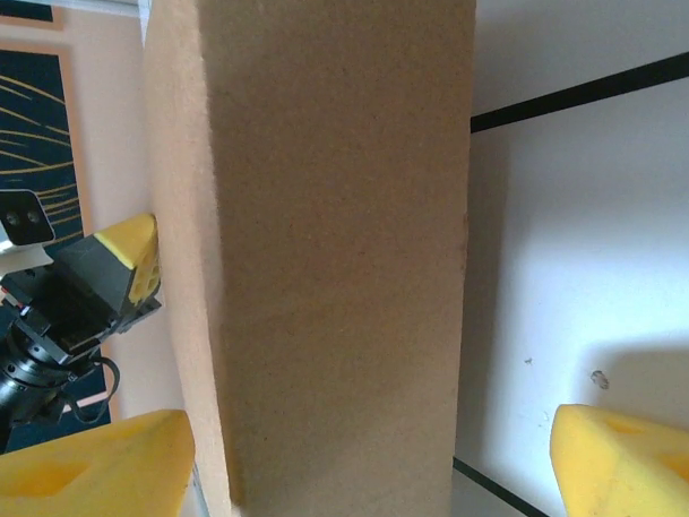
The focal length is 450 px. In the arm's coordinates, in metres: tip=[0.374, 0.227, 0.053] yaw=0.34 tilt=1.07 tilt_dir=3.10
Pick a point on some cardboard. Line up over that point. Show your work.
Cardboard: at (310, 111)
Where the gripper would land: (371, 430)
Offset right in the image: about 0.013 m (as if seen from straight overhead; perspective puts the point's pixel left of the landing spot)
Offset up in the image: about 0.060 m
Image right, in the arm's axes = (cos(yaw), sin(yaw)) = (cos(0.34), sin(0.34)) = (0.943, 0.333)
Image up, in the arm's axes = (-sin(yaw), cos(yaw)) = (-0.333, 0.943)
Move = offset right * image right + offset up * image up = 0.013 * (0.943, 0.333) + 0.060 * (-0.333, 0.943) = (-0.008, 0.061) m
New position = tip + move = (0.374, 0.227) + (-0.008, 0.061) = (0.366, 0.288) m
Length of the move = sqrt((-0.008)^2 + 0.061^2) = 0.062 m
Lined up already (within 0.02 m)? 0.062 >= 0.02, so no
